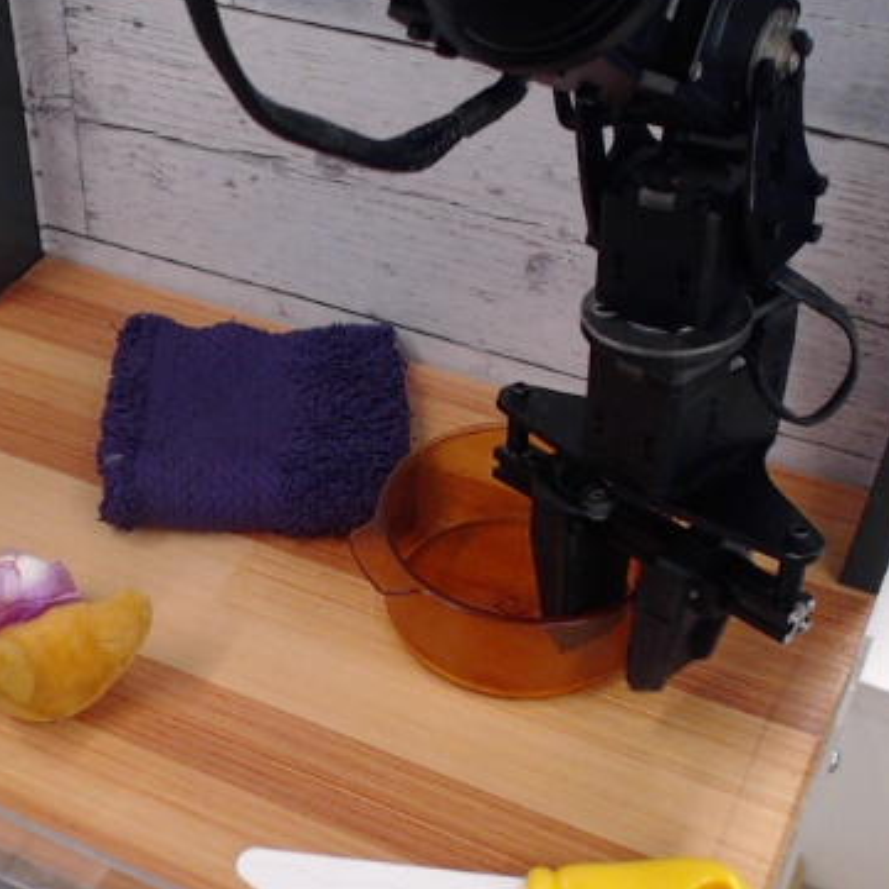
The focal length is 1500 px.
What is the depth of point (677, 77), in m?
0.293
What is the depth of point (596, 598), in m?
0.433
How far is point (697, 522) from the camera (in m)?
0.372
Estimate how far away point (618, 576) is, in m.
0.435
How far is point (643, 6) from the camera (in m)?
0.252
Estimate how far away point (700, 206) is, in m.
0.330
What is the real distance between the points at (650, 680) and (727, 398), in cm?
8.1
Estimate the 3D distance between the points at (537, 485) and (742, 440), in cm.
5.5
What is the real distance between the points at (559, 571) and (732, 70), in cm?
15.3
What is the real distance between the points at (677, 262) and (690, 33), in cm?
6.2
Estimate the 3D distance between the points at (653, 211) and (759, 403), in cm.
7.1
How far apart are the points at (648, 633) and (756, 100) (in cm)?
14.4
